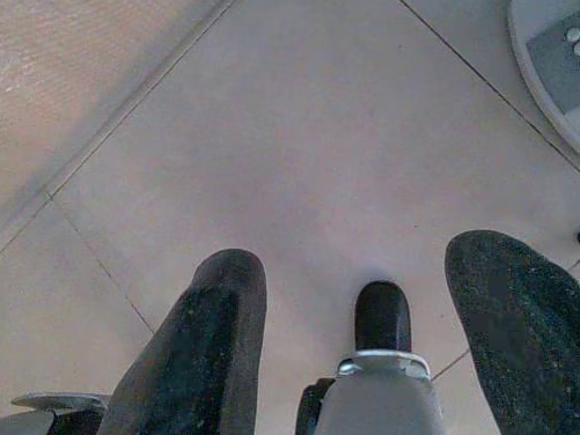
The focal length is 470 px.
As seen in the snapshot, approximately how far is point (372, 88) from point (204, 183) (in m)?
0.27

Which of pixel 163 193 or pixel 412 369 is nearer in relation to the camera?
pixel 412 369

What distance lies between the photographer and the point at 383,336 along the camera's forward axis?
23.34 inches

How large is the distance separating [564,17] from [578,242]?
0.27m

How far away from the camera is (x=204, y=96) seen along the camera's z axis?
2.272ft

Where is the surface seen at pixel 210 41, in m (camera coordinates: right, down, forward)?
(-0.116, -0.258, 0.689)

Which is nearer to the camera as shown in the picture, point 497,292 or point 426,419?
point 497,292

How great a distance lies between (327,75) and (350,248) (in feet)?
0.79

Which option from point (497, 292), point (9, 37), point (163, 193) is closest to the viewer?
point (497, 292)

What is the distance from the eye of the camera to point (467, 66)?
23.94 inches

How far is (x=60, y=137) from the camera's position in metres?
0.67

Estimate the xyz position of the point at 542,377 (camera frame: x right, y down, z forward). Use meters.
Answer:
(0.036, 0.023, 0.064)

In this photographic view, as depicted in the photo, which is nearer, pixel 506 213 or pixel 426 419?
pixel 426 419

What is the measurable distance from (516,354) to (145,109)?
71.8cm

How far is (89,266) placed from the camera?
733 mm

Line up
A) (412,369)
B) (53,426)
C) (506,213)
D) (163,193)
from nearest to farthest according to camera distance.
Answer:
1. (412,369)
2. (53,426)
3. (506,213)
4. (163,193)

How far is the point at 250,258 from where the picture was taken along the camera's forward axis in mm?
121

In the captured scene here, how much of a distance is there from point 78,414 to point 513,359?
0.39 m

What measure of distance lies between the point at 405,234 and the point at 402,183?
0.07 m

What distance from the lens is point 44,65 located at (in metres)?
0.55

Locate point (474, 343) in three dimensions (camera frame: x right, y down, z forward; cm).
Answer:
(3.6, 2.4, 8.8)

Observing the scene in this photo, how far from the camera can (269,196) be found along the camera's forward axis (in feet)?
2.18

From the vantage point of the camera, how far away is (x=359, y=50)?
0.64 m
